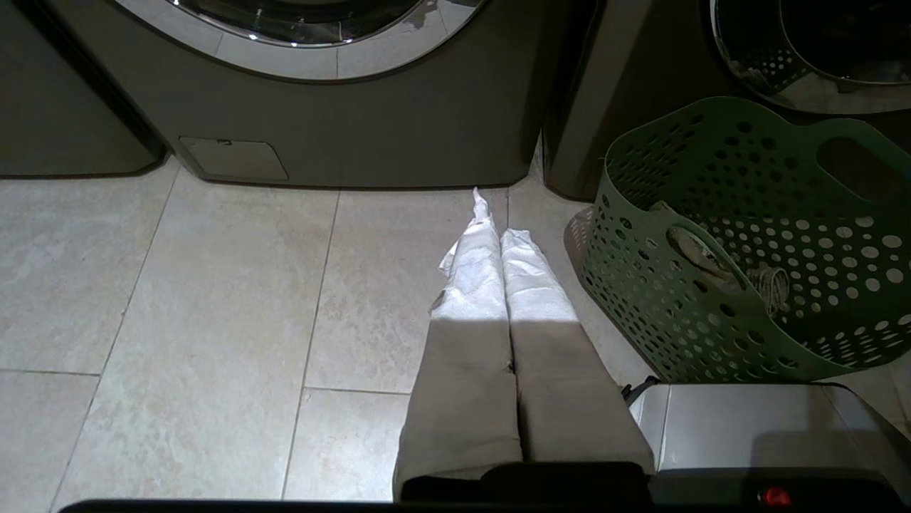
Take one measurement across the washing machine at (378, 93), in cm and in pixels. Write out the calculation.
Real span ≈ 63.2 cm
Opposite edges: (124, 93), (549, 93)
Span in the image = 549 - 124 = 425 px
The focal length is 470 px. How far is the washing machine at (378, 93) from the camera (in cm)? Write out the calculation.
Depth = focal length · real span / span in the image = 470 · 63.2 / 425 = 69.9 cm
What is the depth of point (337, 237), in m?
0.868
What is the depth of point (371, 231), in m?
0.877
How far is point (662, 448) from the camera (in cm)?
49.5
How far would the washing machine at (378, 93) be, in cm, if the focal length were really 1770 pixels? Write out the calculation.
Depth = focal length · real span / span in the image = 1770 · 63.2 / 425 = 263.2 cm
